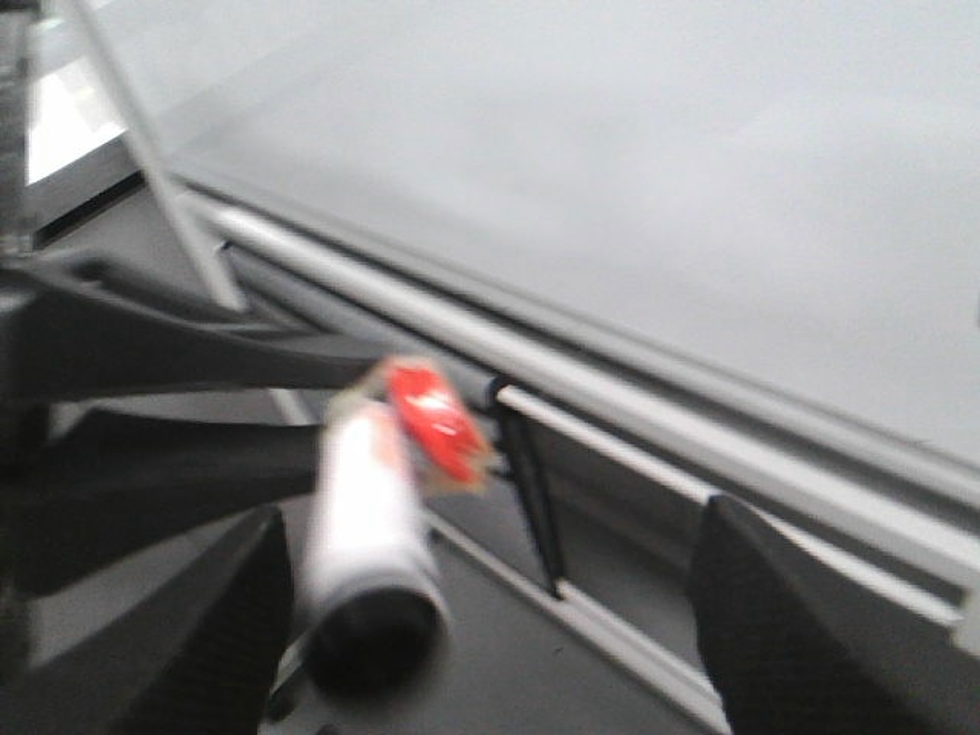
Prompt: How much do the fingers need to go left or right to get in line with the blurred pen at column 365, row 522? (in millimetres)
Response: left by 17mm

